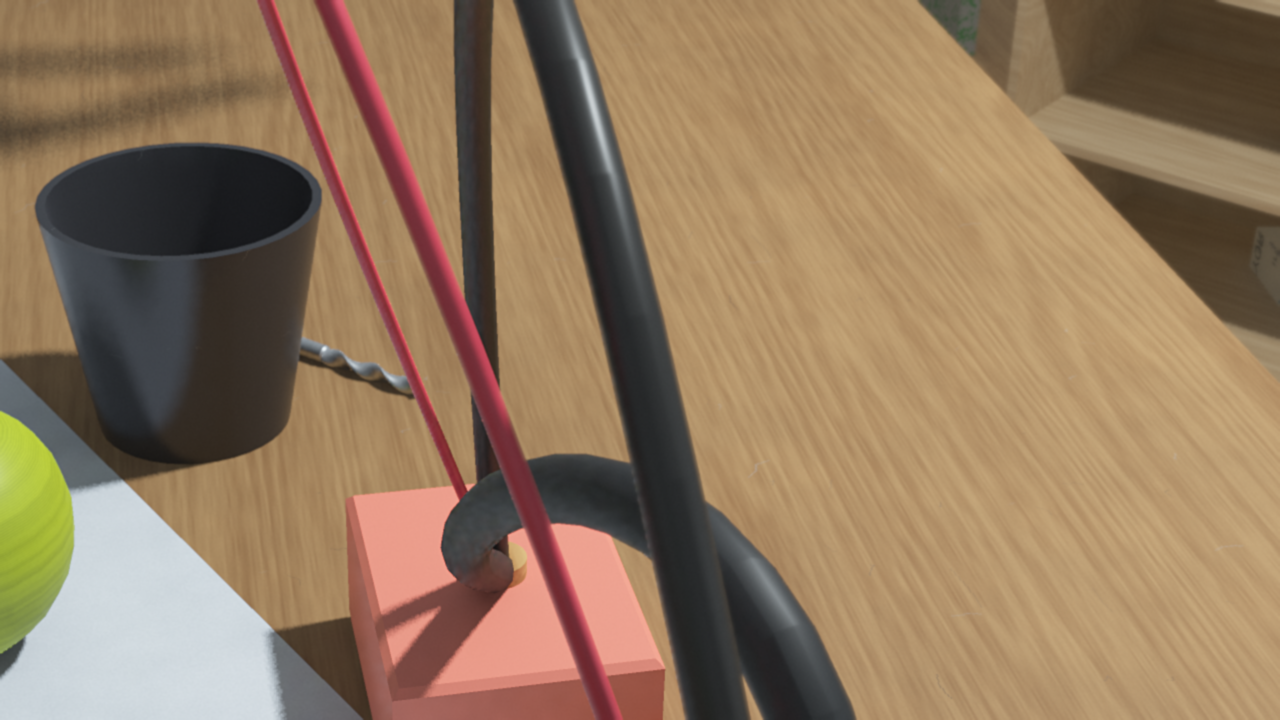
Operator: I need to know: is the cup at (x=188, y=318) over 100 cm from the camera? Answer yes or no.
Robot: no
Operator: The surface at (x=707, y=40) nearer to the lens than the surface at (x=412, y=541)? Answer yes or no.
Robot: no
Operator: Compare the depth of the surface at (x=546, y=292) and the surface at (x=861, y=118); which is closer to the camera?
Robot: the surface at (x=546, y=292)
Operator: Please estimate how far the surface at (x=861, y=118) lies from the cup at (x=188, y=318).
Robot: 39.2 cm
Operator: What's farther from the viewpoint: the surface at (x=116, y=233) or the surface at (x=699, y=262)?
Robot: the surface at (x=699, y=262)
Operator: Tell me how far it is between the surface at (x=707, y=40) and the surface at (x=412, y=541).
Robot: 50.4 cm
